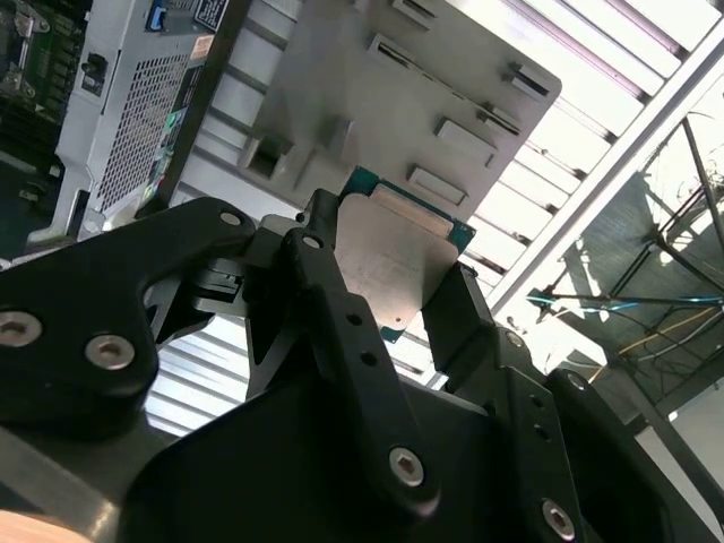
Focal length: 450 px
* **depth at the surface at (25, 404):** 5 centimetres.
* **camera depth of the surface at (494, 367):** 11 centimetres.
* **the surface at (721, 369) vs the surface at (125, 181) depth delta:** 90 centimetres.
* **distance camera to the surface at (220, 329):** 51 centimetres.
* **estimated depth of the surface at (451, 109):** 38 centimetres.
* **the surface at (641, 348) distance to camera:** 154 centimetres.
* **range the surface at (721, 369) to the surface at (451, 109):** 131 centimetres.
